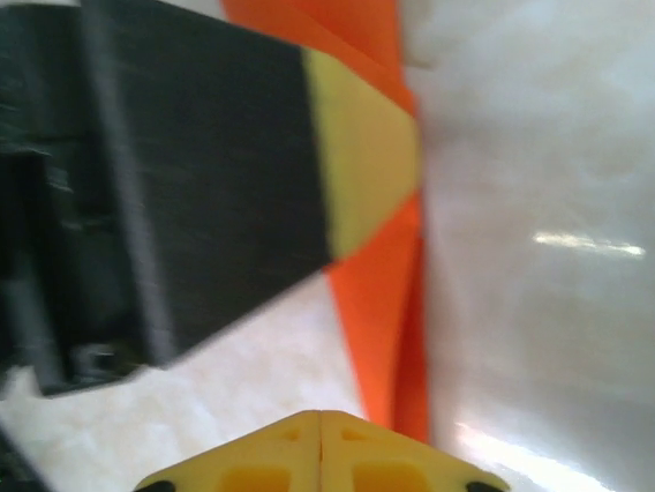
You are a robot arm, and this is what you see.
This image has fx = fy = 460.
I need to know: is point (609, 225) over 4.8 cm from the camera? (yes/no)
Yes.
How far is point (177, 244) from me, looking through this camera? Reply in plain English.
The photo places point (177, 244) at a depth of 6.4 cm.
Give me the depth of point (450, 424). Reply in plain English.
The photo places point (450, 424) at a depth of 12.7 cm.
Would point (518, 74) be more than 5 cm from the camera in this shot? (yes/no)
Yes.
